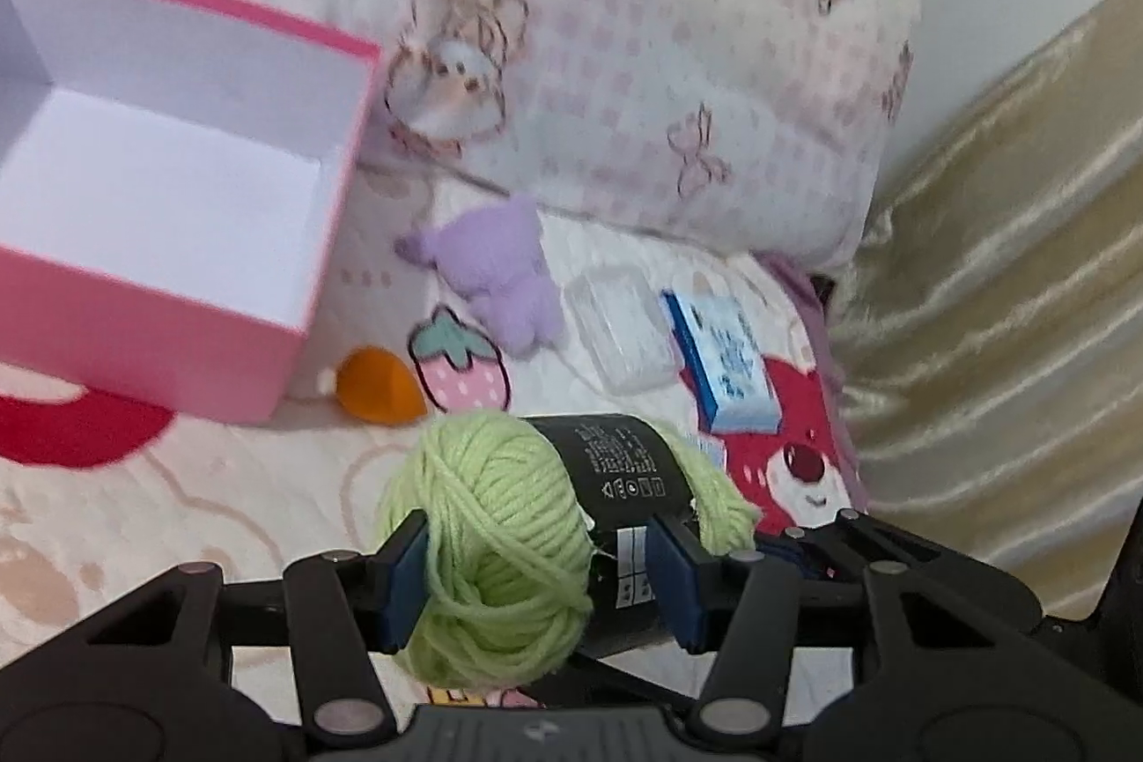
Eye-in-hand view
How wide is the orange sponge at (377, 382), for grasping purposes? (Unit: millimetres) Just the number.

42

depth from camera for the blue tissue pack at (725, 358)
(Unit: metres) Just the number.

0.503

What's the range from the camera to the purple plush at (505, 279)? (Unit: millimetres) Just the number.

412

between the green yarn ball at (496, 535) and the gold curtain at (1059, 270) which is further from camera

gold curtain

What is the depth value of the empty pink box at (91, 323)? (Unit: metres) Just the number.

0.231

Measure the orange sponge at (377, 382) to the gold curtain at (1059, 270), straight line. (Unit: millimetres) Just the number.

839

